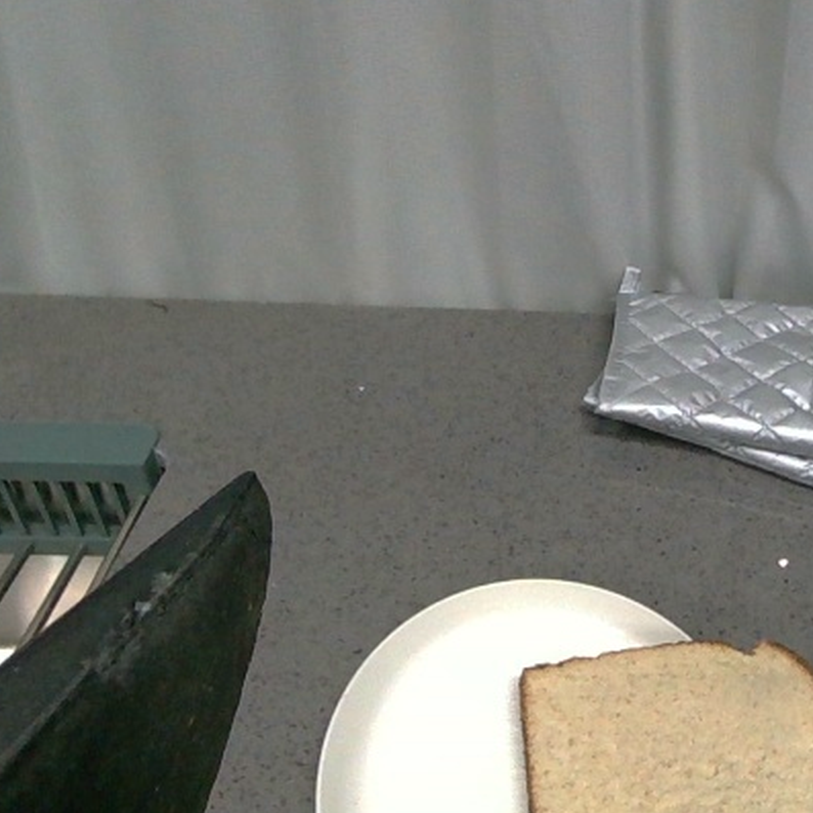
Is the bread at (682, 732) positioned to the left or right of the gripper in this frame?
Easy: right.

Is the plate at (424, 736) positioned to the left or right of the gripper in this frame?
Easy: left.

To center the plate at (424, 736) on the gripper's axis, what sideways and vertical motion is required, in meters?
Go 0.055 meters left and 0.267 meters down.

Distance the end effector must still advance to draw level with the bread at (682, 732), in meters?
The bread at (682, 732) is 0.137 meters ahead.

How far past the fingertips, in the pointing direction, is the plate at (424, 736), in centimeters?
About 14.9 centimeters.

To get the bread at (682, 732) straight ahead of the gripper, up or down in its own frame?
Shift down.

